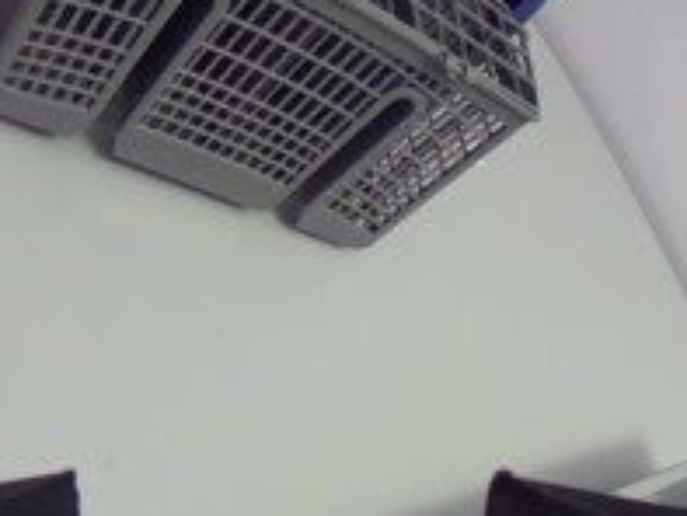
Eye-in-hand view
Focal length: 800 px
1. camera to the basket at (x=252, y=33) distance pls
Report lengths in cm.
Around 28.7 cm.
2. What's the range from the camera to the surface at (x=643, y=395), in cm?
It's roughly 56.1 cm from the lens.
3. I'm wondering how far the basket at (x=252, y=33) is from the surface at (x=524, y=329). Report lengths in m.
It's about 0.284 m.
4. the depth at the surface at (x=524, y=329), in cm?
The surface at (x=524, y=329) sits about 49.3 cm away.
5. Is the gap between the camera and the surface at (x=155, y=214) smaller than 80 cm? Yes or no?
Yes.
